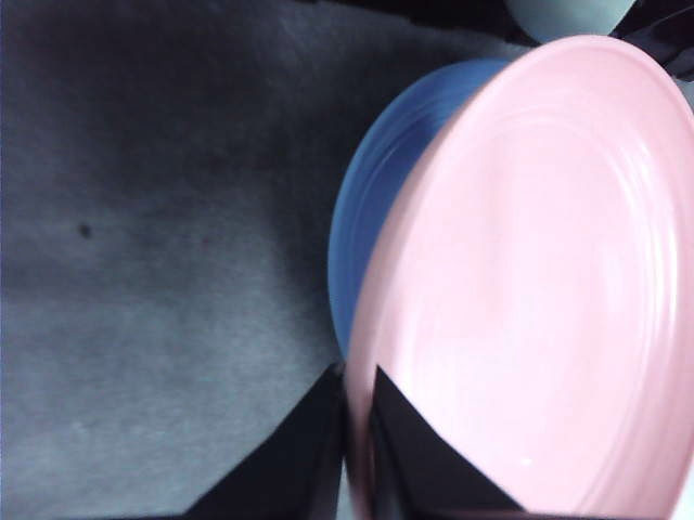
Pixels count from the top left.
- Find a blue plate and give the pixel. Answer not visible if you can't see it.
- x=381, y=183
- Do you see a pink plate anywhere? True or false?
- True
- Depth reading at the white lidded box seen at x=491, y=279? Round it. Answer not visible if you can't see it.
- not visible
